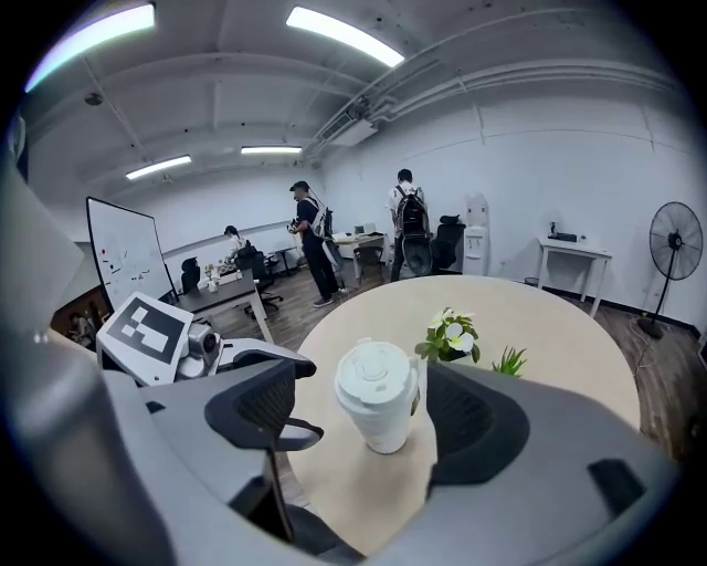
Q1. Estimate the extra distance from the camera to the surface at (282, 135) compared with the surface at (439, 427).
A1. 2.45 meters

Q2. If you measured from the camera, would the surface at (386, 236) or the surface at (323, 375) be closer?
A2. the surface at (323, 375)

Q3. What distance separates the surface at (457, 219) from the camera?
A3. 2.12 meters

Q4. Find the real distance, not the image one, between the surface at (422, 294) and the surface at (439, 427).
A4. 0.65 meters

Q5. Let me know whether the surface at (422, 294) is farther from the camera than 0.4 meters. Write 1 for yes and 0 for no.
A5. 1

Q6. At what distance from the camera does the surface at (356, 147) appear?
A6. 3.05 meters

